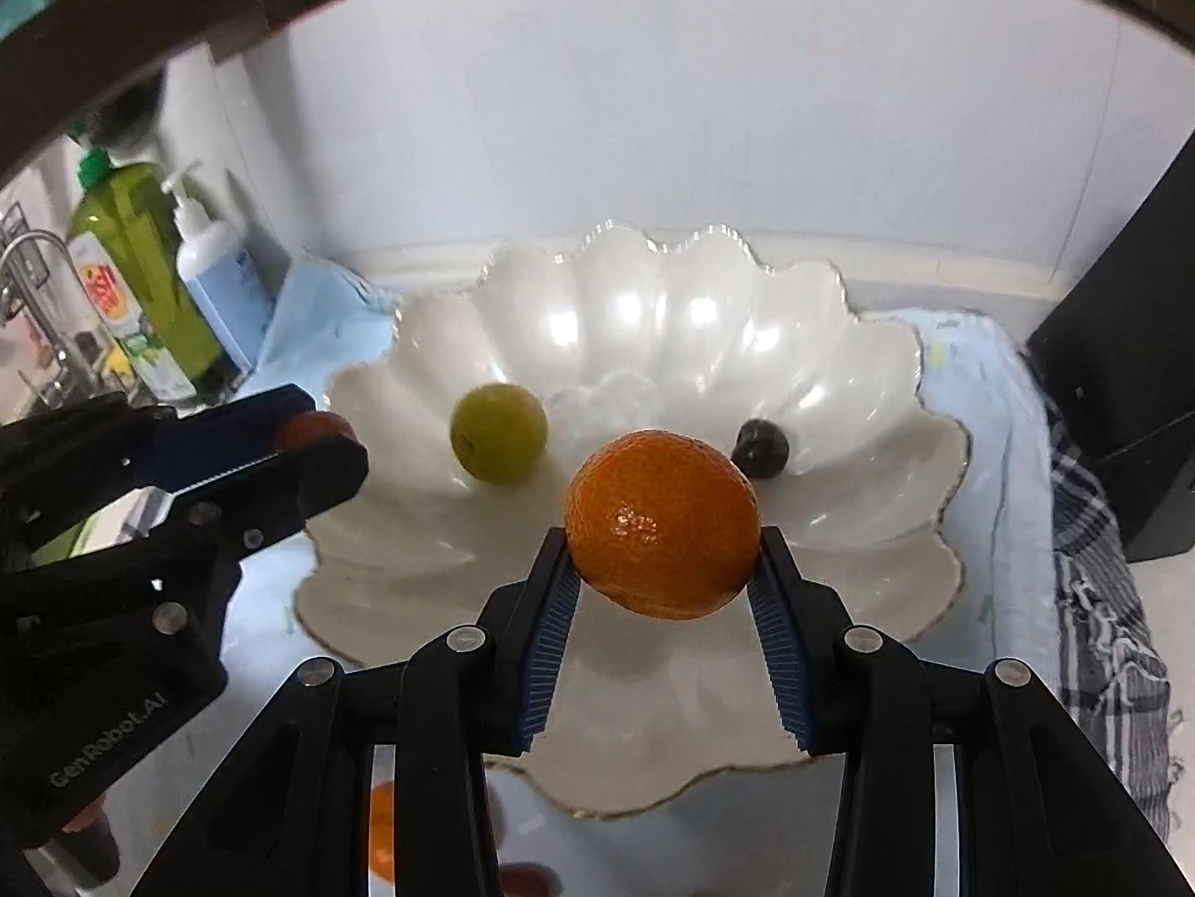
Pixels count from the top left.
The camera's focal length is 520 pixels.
Before I do anything, I need to know how wide the orange mandarin at [662, 524] is. No need to be exact. Reply in plain English. -> About 4 cm, judging by the image.
Give me the range from the camera to the dark grape at [762, 448]. No need to be exact. Reply in plain English. -> Roughly 24 cm from the viewpoint.
Could you figure out which of the blue pump bottle at [220, 291] and the green grape at [497, 431] is farther away? Reply in plain English. -> The blue pump bottle is further.
please estimate depth for the white scalloped bowl at [826, 495]
No need to be exact. Reply in plain English. -> That's 22 cm.
